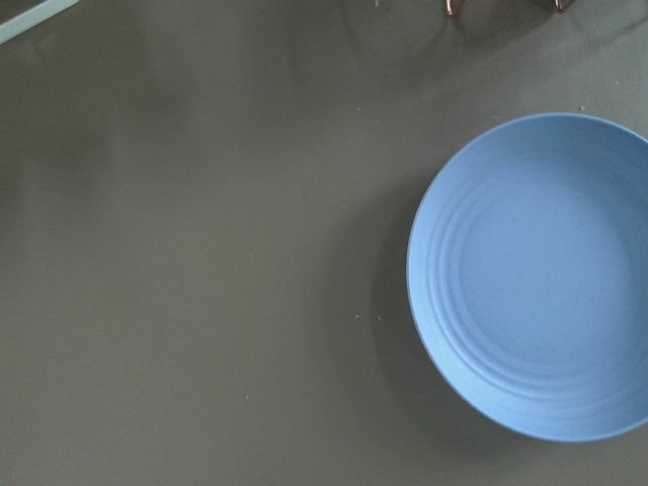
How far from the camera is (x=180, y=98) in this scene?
0.33 m

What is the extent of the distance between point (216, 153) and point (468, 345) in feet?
0.72

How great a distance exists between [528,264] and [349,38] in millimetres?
207

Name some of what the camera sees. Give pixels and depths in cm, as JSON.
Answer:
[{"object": "blue plate", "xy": [537, 274], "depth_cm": 33.4}]

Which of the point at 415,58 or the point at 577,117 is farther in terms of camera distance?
the point at 415,58

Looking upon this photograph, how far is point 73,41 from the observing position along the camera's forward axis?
0.33 m

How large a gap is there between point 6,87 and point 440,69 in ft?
1.01

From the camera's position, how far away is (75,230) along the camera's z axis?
32.2 centimetres

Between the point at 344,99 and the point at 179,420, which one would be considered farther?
the point at 344,99

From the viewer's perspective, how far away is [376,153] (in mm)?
337

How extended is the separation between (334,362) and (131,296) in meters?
0.15

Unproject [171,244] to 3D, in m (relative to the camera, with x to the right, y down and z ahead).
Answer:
(-0.105, -0.001, 0.325)

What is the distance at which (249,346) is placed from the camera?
12.69 inches

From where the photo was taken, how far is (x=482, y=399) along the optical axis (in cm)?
31.5

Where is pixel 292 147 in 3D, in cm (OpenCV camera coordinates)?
(-2.3, -7.0, 33.4)

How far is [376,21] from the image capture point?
1.130 feet

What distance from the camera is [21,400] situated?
12.28 inches
